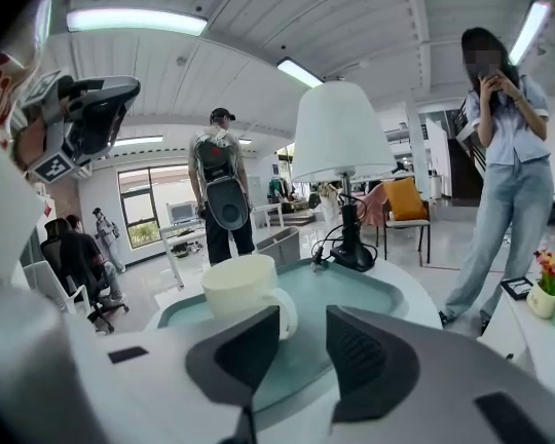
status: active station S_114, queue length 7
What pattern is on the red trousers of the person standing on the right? The trousers aren't red; they're plain light blue jeans.
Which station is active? S_114
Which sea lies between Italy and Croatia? The Adriatic Sea
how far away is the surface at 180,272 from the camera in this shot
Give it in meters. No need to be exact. about 2.5 m
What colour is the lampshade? The lampshade is white.
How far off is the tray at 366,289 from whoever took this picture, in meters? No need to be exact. about 0.2 m
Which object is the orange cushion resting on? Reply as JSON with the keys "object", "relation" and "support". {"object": "orange cushion", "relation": "on", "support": "chair"}
